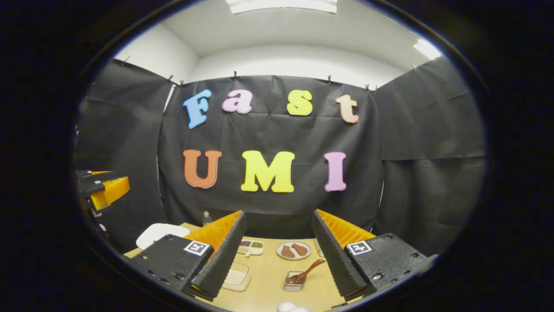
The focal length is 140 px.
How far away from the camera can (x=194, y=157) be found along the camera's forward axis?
0.868 m

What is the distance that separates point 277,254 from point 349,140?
0.984m

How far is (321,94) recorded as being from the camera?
3.305 ft

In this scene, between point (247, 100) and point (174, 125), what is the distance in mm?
627

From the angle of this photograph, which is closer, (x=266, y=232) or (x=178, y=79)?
(x=266, y=232)

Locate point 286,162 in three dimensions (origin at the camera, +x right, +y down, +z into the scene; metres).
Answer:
(0.052, 0.030, 0.931)

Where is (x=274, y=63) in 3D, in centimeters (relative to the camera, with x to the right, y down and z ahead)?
(-4.4, -109.5, 108.7)

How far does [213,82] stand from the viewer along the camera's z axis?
3.139 feet

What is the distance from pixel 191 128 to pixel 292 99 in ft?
2.667

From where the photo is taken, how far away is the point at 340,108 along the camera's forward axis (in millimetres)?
985

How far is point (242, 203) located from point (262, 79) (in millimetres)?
1119

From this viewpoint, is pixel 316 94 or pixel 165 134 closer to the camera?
pixel 165 134

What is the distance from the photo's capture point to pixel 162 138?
77.5 cm

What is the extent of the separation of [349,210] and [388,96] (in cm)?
113.3

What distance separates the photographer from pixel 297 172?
92.1 cm

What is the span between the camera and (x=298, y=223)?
0.869 m

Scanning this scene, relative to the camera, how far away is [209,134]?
3.002 feet

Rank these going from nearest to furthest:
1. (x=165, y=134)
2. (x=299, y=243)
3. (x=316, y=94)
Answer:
1. (x=299, y=243)
2. (x=165, y=134)
3. (x=316, y=94)

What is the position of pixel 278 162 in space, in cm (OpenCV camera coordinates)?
(0.0, 3.0, 92.8)

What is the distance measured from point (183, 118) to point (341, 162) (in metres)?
1.256

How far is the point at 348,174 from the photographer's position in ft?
3.011

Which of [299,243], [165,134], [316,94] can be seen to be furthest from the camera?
[316,94]
